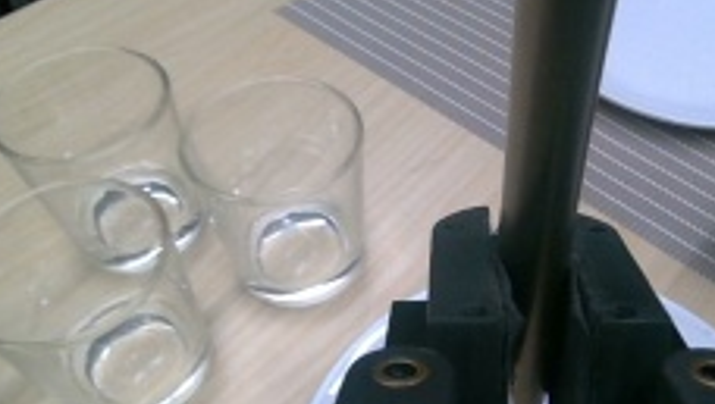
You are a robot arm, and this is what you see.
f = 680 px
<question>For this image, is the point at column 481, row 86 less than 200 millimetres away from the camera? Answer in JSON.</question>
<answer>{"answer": false}</answer>
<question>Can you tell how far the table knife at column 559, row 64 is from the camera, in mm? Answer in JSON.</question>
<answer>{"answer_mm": 67}</answer>
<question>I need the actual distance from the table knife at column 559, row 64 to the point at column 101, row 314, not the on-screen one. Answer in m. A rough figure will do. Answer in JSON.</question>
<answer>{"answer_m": 0.30}</answer>
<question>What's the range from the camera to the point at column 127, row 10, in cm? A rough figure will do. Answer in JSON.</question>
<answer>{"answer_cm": 50}</answer>
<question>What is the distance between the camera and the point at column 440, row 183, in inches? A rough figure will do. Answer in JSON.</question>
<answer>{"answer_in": 15}</answer>
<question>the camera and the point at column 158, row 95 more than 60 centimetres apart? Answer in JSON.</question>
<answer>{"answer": false}</answer>
